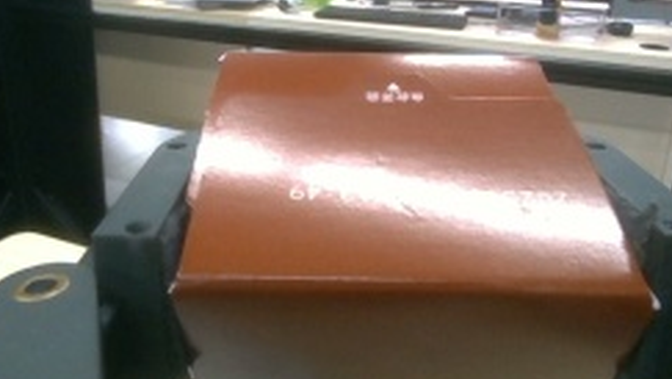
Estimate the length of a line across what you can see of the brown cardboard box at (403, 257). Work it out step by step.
Real span ≈ 5.0 cm
Opposite edges: (183, 257), (631, 257)
Span in pixels = 631 - 183 = 448 px
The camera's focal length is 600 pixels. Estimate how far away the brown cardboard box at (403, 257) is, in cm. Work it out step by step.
Depth = focal length · real span / span in pixels = 600 · 5.0 / 448 = 6.7 cm
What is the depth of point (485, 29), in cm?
158.2
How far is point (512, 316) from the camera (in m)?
0.066
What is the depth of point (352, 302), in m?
0.065
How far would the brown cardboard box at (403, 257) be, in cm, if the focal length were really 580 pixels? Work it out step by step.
Depth = focal length · real span / span in pixels = 580 · 5.0 / 448 = 6.5 cm
